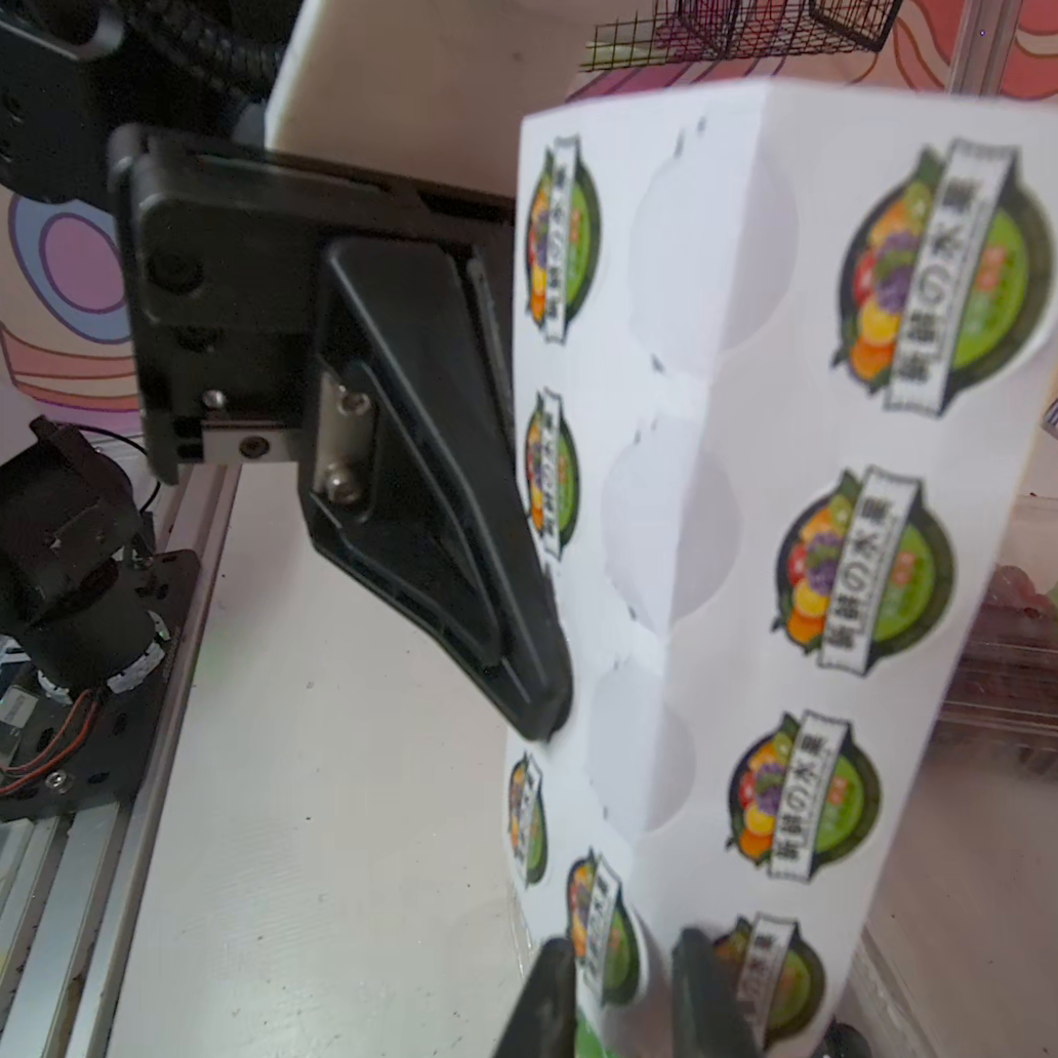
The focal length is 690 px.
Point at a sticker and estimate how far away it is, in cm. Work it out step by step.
Pixel: (946, 273)
Edge pixels: (872, 210), (1024, 344)
Size in pixels = sqrt((1024 - 872)**2 + (344 - 210)**2) = 203 px
True size ~ 1.9 cm
Depth = focal length * true size / size in pixels = 690 * 1.9 / 203 = 6.5 cm
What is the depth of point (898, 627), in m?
0.078
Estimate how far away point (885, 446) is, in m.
0.072
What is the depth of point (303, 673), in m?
0.438
